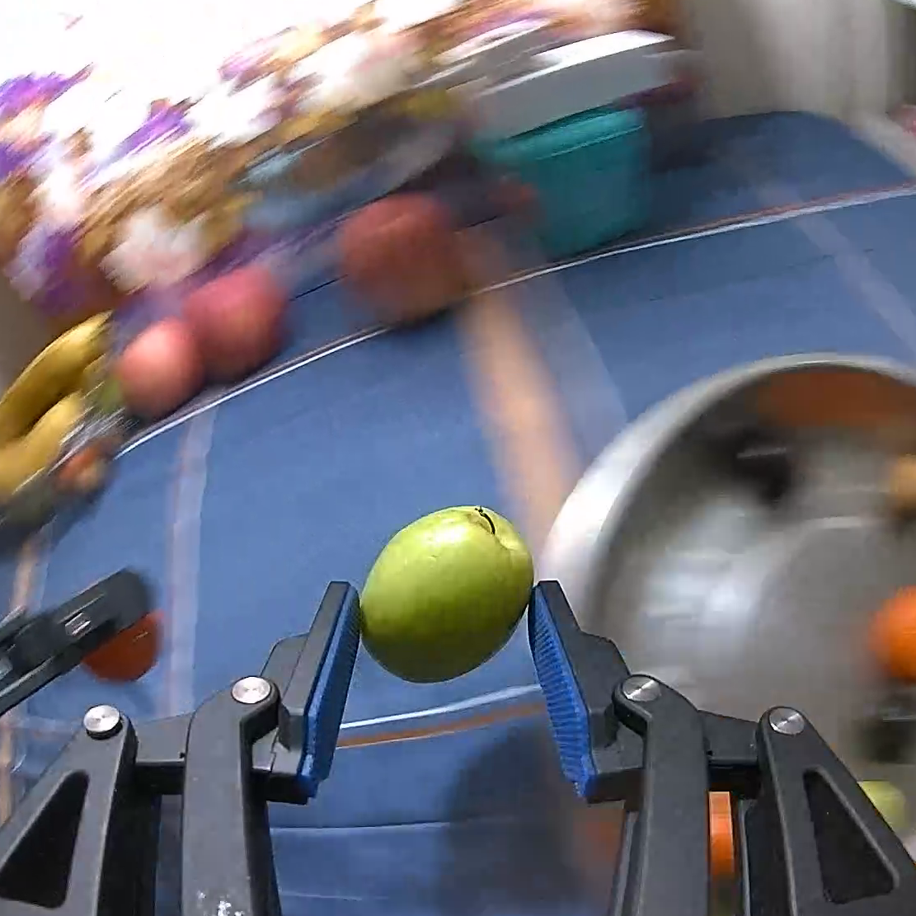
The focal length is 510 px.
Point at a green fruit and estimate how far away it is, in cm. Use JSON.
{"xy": [448, 589], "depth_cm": 10.5}
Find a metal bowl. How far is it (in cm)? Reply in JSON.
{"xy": [740, 599], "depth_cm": 15.7}
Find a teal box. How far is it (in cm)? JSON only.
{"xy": [585, 164], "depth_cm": 23.7}
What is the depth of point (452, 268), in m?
0.272
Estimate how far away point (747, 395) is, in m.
0.169
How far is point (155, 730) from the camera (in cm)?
6.7
